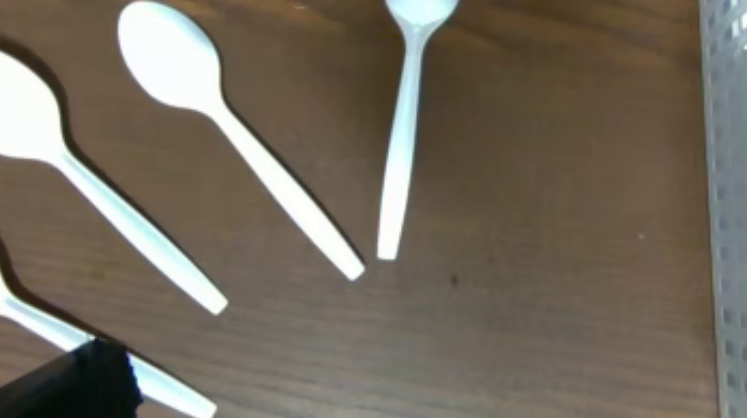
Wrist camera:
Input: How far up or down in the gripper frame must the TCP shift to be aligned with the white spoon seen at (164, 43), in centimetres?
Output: down: 3.3cm
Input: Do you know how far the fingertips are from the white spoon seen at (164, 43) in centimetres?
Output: 27.7cm
